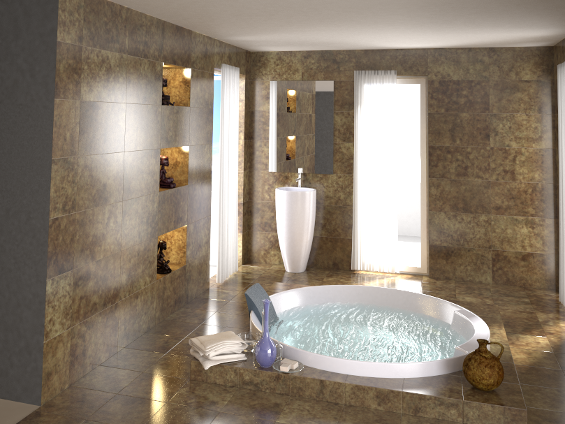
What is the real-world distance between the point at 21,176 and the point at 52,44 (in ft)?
2.71

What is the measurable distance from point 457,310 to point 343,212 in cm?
219

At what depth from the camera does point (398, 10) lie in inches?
168

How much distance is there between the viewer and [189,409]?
384cm

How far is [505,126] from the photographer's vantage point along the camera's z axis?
6.49 meters

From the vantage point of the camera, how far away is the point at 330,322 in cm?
515

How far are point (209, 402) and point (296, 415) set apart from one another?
0.53 meters

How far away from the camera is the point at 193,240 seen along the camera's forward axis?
5.83m

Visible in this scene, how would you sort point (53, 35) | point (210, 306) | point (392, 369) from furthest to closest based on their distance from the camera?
point (210, 306), point (392, 369), point (53, 35)

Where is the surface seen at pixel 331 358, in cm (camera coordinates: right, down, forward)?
(30, 88, 410)

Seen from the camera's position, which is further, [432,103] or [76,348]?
[432,103]

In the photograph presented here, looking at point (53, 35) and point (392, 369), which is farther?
point (392, 369)

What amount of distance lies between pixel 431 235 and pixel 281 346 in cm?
314

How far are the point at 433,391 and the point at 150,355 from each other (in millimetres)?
1941

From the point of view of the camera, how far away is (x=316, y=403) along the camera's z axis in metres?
3.98

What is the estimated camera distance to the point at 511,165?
21.5 feet

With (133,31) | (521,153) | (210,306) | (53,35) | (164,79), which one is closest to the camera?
(53,35)

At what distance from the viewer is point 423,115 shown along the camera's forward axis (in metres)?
6.79

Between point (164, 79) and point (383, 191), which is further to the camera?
point (383, 191)

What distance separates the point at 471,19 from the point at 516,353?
2.52 m

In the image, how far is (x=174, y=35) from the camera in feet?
16.5

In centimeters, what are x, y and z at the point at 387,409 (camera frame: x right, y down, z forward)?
(61, 111, 391)

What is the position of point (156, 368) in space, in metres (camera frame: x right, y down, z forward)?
(-0.86, 1.02, 4.38)
